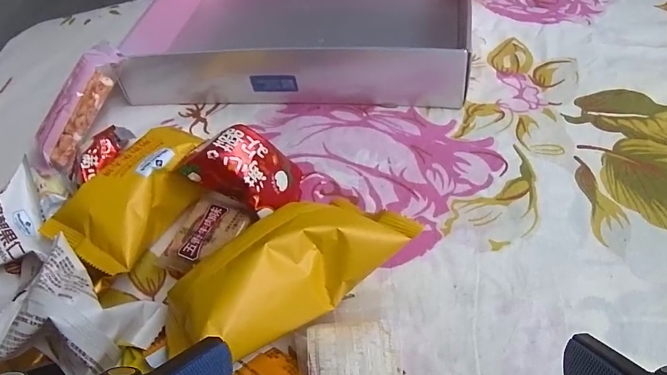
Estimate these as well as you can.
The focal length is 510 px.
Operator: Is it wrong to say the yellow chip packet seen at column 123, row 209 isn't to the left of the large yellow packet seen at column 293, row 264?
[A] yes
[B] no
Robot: [A] yes
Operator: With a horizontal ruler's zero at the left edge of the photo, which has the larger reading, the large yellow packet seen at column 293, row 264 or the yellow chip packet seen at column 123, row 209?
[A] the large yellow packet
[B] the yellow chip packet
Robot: [A] the large yellow packet
